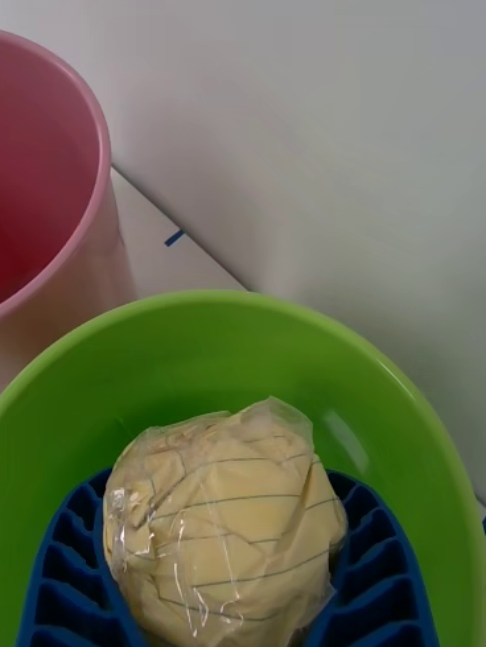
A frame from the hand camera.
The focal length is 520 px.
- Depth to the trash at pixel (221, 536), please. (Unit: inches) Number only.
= 3.9
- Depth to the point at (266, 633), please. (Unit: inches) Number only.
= 3.8
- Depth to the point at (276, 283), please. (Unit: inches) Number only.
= 16.3
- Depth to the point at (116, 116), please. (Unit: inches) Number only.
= 16.8
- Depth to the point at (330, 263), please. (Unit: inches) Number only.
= 13.4
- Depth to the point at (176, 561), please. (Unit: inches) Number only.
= 3.9
